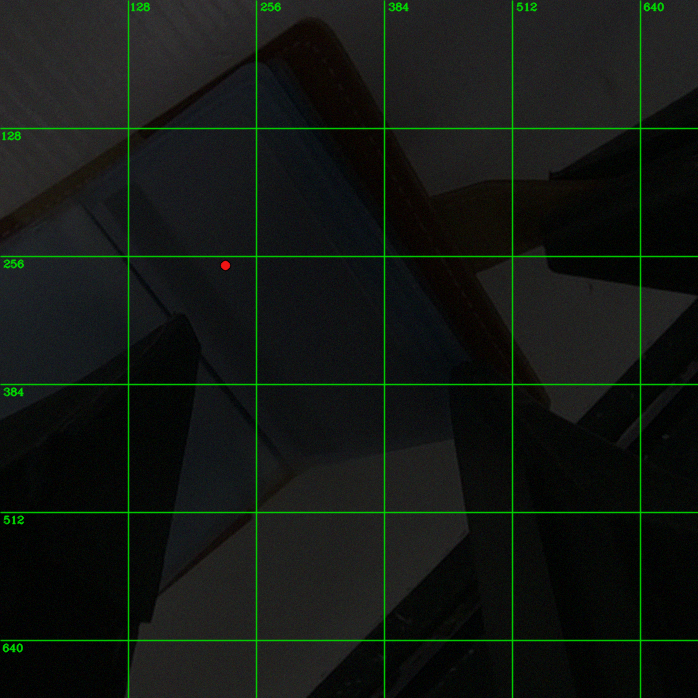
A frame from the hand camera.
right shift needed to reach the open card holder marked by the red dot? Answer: Nope
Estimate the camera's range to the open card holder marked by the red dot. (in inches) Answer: 6.2
